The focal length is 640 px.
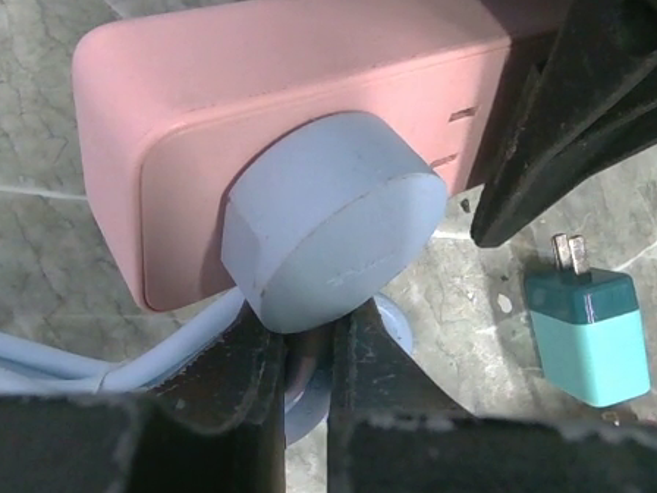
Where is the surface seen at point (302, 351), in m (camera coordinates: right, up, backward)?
(-0.004, -0.017, -0.104)

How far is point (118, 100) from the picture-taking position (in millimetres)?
84

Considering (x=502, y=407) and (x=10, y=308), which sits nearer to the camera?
(x=10, y=308)

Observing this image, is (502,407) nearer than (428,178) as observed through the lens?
No

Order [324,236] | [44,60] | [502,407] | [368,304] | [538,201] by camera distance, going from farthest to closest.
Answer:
[502,407] → [44,60] → [538,201] → [368,304] → [324,236]

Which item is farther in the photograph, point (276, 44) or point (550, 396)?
point (550, 396)

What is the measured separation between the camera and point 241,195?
9.2 cm

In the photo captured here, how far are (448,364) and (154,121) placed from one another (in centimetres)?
19.9

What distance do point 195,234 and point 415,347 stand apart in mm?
171

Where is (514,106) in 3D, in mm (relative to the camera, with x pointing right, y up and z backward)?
(37, 28, -124)

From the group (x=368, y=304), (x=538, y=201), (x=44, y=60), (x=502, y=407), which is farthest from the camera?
(x=502, y=407)

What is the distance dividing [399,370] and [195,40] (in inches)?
2.21

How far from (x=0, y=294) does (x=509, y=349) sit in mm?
194

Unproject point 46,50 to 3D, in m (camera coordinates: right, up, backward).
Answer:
(-0.100, 0.070, -0.225)

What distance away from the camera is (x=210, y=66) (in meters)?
0.09

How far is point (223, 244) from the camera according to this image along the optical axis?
10.0cm

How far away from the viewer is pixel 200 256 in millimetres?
101

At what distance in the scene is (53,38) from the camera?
0.23 metres

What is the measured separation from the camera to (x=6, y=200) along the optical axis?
8.85 inches

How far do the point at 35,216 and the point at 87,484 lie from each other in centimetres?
21.6

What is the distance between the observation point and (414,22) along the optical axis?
105 mm

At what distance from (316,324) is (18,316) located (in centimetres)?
16.2

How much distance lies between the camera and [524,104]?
12.0 centimetres
